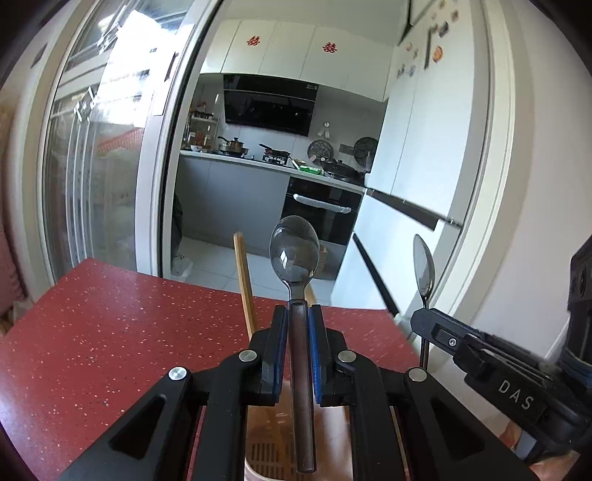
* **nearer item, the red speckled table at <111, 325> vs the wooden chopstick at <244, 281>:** wooden chopstick
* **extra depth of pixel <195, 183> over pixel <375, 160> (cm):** 57.6
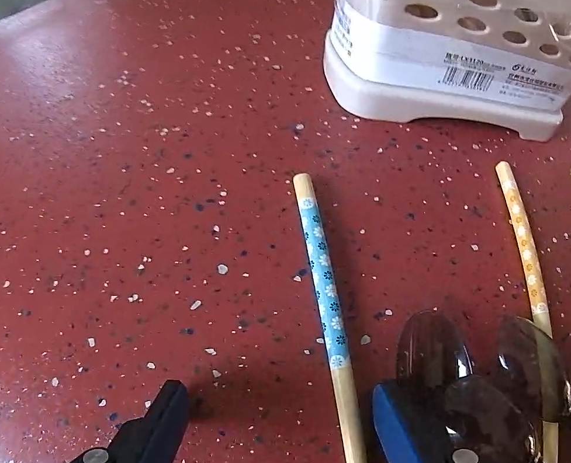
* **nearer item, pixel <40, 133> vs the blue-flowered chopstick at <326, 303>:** blue-flowered chopstick at <326, 303>
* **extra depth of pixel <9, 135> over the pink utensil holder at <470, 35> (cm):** 5.7
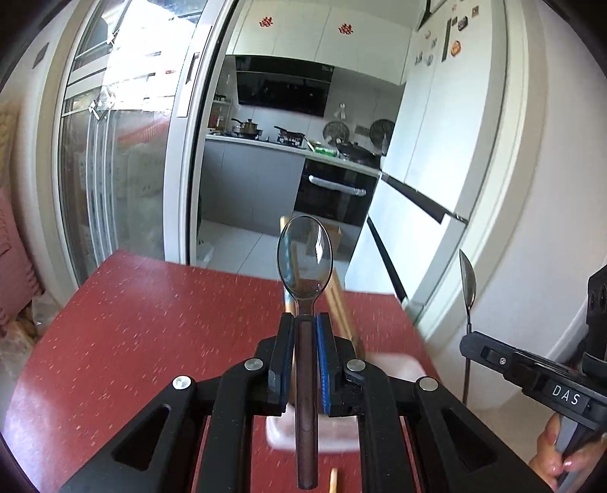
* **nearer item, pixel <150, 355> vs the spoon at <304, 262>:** spoon at <304, 262>
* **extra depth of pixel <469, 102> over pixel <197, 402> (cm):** 34.5
